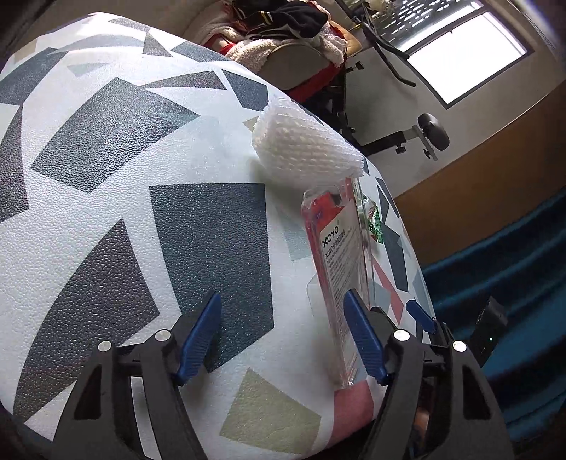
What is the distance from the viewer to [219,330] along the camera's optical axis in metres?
0.121

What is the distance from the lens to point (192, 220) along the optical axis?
0.143 metres

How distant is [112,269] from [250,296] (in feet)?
0.306

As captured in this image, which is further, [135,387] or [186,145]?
[186,145]

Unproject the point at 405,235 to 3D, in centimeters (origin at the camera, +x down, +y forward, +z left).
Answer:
(0.0, 50.2, -32.3)

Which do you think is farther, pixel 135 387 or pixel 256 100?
pixel 256 100

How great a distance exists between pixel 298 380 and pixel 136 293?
0.126 m

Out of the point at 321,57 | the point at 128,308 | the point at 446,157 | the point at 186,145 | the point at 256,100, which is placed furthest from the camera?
the point at 446,157

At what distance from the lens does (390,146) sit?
0.908 metres

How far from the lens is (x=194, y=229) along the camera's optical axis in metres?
0.141

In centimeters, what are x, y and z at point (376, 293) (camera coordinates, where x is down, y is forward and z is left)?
(7.7, 26.3, -12.6)

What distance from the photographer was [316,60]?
0.639m

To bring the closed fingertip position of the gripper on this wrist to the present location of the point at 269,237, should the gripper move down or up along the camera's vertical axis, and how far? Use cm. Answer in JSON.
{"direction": "up", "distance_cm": 3.3}

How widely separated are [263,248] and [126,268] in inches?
4.13

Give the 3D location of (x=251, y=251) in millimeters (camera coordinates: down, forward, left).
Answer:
(12, 166, 23)

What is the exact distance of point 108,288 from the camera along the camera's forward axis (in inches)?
3.45

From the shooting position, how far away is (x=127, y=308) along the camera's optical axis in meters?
0.091

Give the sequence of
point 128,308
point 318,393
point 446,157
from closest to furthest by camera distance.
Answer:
point 128,308 → point 318,393 → point 446,157

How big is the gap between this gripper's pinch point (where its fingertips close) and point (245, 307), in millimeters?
29

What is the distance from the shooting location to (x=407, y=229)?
696mm

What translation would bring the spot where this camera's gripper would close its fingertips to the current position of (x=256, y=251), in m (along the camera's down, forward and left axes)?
(-0.022, 0.039, 0.019)

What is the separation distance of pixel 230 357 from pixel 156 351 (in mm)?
64

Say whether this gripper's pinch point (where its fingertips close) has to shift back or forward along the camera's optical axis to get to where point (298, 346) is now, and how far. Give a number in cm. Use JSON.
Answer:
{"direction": "forward", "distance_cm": 2.1}

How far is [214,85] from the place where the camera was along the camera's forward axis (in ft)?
0.806

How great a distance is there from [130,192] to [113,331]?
8.8 centimetres

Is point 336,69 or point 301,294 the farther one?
point 336,69

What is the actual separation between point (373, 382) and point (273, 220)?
0.677 feet
